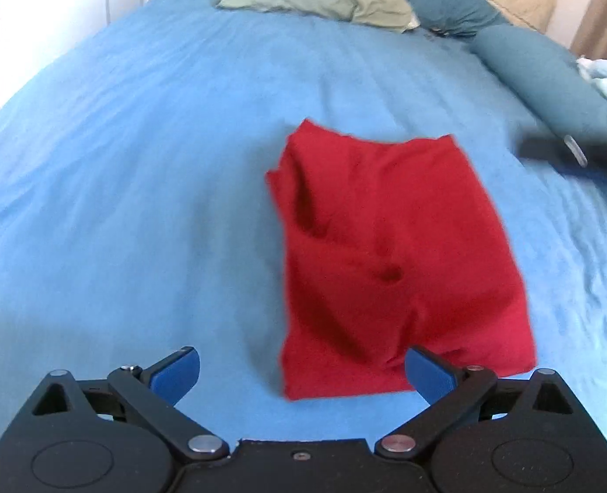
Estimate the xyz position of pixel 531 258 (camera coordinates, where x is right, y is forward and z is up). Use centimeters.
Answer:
(26.4, 31.1, -0.8)

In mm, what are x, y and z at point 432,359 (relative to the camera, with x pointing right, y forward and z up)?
(49, 110, -42)

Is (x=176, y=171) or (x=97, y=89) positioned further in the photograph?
(x=97, y=89)

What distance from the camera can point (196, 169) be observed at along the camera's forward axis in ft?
0.991

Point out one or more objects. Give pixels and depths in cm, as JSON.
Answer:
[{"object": "wide blue bedsheet", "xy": [130, 181], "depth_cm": 27.8}, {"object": "folded red knit garment", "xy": [393, 260], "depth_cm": 24.9}]

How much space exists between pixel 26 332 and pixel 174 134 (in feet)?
0.840

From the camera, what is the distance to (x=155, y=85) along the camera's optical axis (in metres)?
0.405

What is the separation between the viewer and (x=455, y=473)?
0.044m

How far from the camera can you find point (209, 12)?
2.370 ft

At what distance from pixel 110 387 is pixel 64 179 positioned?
0.953 ft

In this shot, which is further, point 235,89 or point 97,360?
point 235,89

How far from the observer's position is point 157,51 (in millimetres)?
491

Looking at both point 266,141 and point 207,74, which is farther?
point 207,74

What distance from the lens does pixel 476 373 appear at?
0.283 feet

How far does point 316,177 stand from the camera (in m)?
0.296

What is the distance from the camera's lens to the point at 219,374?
186mm

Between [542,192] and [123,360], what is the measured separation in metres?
0.573

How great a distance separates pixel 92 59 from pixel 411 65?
2.217ft
